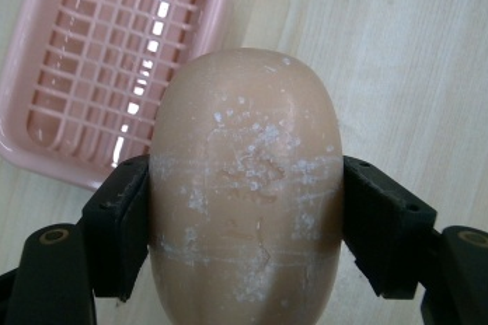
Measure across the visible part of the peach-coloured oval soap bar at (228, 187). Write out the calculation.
Physical size ≈ 5.2 cm
Edges: (152, 187), (341, 187)
Apparent size = 341 - 152 = 189 px
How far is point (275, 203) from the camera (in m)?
0.075
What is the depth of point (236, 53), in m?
0.084
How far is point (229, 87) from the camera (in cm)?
7.7
